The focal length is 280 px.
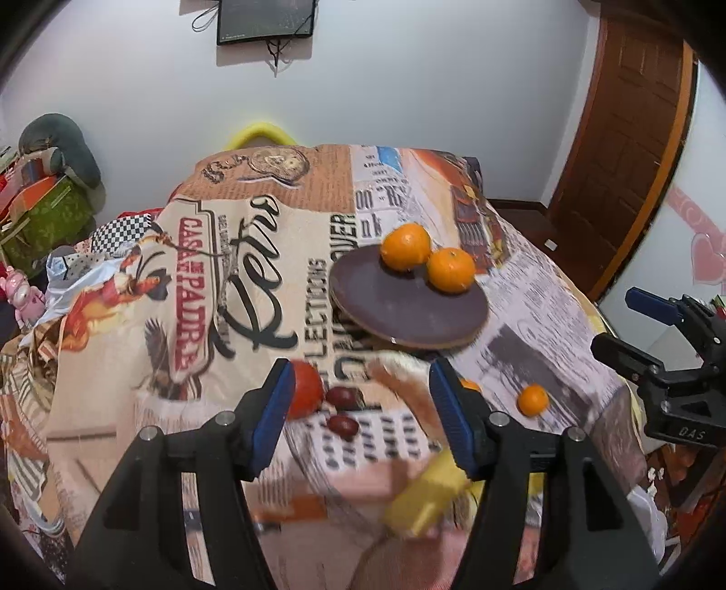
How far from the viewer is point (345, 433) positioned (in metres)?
0.206

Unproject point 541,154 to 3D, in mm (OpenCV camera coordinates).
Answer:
(1305, -1008, 1564)

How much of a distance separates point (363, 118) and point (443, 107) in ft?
1.460

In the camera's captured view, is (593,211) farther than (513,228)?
Yes

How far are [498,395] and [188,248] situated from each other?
42.3 centimetres

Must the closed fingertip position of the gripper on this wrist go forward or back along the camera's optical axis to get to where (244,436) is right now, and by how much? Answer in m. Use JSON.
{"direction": "back", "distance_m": 0.066}

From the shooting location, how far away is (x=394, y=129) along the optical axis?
1.231 meters

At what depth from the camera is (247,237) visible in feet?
1.123

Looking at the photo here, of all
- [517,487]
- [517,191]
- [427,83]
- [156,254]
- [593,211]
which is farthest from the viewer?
[517,191]

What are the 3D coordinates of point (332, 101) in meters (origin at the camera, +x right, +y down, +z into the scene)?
(-0.143, -0.868, 1.051)

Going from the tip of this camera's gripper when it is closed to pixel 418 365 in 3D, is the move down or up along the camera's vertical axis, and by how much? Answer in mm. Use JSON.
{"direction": "down", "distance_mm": 24}

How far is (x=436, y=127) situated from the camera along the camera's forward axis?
4.177ft

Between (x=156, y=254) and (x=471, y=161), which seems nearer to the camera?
(x=156, y=254)

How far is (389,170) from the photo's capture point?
0.536 meters

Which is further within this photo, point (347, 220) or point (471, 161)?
point (471, 161)

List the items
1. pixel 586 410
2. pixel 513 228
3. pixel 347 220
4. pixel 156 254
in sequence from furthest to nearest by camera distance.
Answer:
pixel 513 228 > pixel 347 220 > pixel 156 254 > pixel 586 410

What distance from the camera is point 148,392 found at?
0.197m

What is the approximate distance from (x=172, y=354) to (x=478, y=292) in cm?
36.3

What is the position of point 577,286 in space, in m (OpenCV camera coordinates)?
(1.320, -0.035, 1.353)

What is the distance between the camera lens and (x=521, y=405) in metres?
0.234

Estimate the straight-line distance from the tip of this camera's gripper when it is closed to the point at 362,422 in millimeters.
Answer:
119

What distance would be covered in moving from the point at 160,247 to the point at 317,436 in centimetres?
30.8

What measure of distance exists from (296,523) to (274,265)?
293 mm

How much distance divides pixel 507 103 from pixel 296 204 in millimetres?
1582

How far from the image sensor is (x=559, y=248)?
5.288ft

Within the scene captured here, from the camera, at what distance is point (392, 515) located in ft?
0.468

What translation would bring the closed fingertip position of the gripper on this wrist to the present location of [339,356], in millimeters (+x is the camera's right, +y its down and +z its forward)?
(-24, 27, 136)
